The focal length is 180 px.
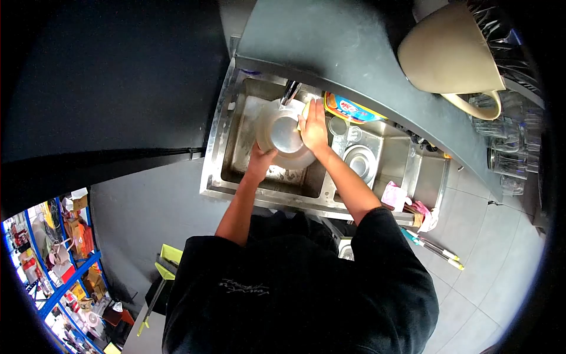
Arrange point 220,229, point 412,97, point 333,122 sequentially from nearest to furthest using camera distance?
point 412,97 → point 220,229 → point 333,122

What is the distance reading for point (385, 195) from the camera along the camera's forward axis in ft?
2.790

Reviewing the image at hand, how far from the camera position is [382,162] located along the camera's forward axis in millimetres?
965

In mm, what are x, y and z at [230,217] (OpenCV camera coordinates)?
(-115, 107, 441)

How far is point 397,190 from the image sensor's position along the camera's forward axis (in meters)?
0.794

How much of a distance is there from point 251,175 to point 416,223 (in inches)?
40.42

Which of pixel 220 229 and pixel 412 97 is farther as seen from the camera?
pixel 220 229

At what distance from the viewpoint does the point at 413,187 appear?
1091 mm

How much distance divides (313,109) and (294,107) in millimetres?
63

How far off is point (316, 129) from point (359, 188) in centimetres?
22.2

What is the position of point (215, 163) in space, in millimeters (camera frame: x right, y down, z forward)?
(-227, -41, 656)

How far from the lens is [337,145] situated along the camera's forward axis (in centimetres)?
70.7

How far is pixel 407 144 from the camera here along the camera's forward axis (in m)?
0.782

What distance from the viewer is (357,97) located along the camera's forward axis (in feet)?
0.478

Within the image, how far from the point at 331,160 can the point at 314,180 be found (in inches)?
16.26

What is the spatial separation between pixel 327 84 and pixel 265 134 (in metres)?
0.400

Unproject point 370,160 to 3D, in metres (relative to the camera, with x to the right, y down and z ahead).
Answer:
(0.571, -0.082, 0.983)

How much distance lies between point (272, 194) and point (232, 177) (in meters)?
0.293

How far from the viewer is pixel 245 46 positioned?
11.8 centimetres

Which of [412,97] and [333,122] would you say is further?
[333,122]

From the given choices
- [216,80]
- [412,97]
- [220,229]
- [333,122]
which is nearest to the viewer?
[412,97]

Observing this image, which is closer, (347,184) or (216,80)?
(347,184)

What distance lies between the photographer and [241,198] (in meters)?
0.457
